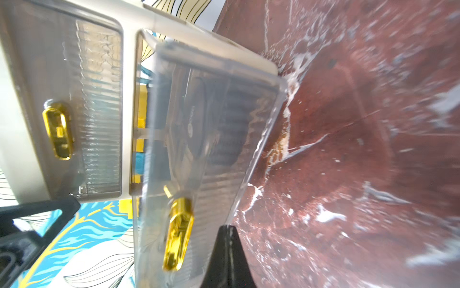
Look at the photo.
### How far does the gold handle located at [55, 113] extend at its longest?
0.054 meters

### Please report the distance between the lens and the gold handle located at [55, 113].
0.133 meters

